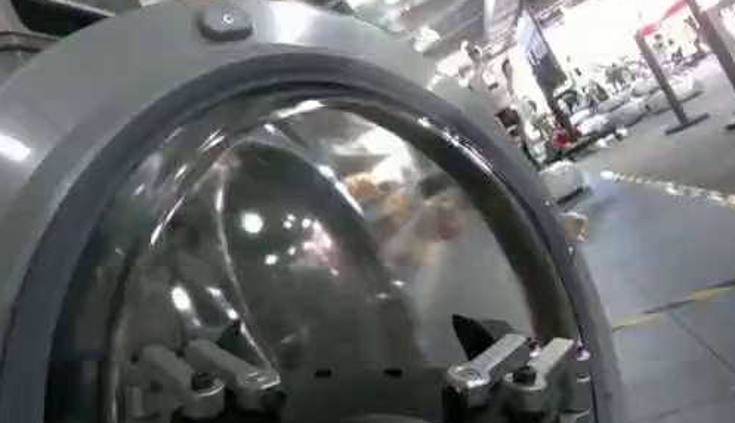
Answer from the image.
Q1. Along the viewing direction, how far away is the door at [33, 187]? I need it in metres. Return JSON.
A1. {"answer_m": 0.224}

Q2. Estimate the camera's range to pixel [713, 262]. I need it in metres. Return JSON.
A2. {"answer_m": 1.655}

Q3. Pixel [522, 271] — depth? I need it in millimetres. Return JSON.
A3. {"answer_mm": 442}

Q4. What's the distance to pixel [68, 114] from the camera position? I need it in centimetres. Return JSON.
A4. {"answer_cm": 24.6}

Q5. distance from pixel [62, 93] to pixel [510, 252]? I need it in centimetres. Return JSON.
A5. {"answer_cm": 36.2}

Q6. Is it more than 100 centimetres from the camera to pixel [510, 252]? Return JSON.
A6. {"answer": false}

